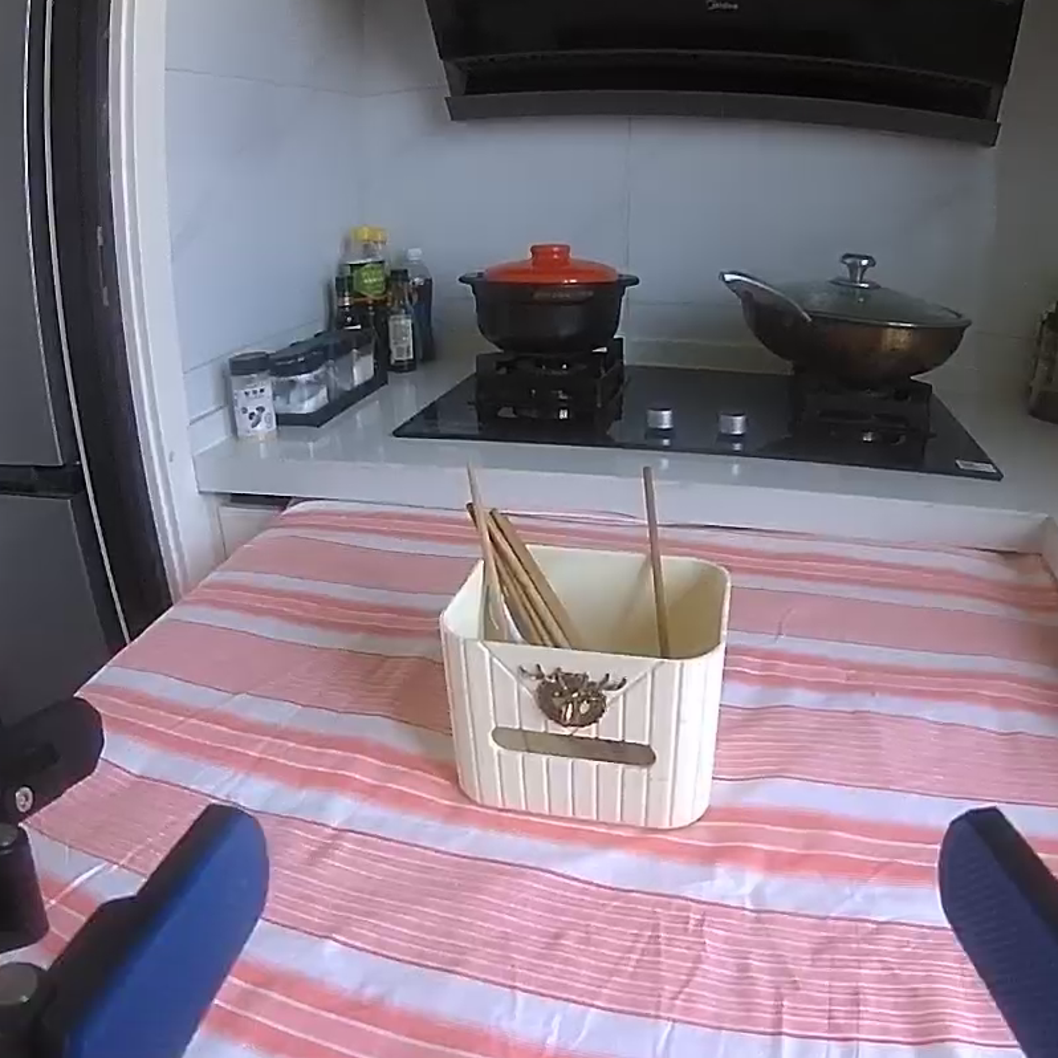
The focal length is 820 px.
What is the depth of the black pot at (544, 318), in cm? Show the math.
Actual size ≈ 19.6 cm
Opposite edges: (476, 313), (619, 315)
Size in the image = sqrt((619 - 476)^2 + (315 - 313)^2) = 143 px
Depth = focal length * actual size / size in the image = 820 * 19.6 / 143 = 112.4 cm
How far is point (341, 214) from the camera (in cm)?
125.2
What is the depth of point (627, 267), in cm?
131.8
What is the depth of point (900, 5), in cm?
90.1
